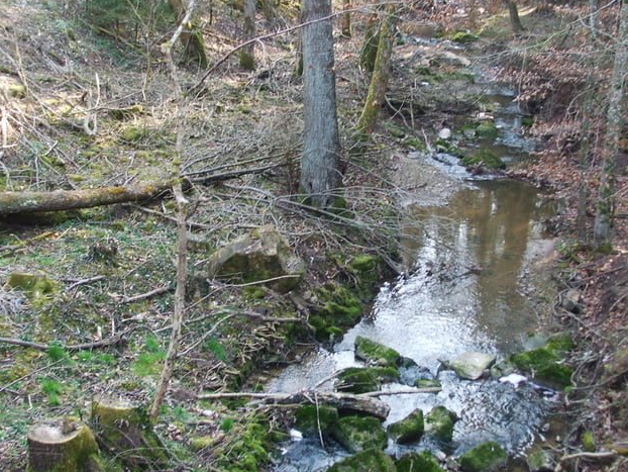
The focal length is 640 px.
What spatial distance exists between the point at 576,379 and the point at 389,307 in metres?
3.07

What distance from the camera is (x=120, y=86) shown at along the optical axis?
1410 centimetres

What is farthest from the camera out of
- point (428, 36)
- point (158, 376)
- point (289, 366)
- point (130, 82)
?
point (428, 36)

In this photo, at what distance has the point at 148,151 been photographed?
11487mm

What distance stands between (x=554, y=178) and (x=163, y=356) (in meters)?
8.43

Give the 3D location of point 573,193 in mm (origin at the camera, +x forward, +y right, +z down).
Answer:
(12595, 5112, -834)

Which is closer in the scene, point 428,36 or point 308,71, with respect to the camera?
point 308,71

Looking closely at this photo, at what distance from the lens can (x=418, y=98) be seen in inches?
736

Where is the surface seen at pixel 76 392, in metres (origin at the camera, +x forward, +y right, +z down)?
(6.02, -2.20, 1.45)

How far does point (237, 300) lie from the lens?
27.6ft

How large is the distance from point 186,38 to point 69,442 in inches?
527

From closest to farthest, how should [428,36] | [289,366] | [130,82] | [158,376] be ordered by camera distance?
1. [158,376]
2. [289,366]
3. [130,82]
4. [428,36]

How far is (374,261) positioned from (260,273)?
8.94 ft

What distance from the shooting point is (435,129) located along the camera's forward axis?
760 inches

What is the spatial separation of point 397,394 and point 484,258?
5.08 m

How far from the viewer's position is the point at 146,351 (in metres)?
6.99

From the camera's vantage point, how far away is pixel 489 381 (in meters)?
8.26

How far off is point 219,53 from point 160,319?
11852 millimetres

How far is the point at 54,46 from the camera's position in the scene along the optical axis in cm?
1454

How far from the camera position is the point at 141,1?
15.8 metres

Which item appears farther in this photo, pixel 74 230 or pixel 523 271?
pixel 523 271

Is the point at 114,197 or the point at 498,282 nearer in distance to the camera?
the point at 114,197

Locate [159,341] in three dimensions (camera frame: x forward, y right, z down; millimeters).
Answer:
(7203, -1724, 1167)
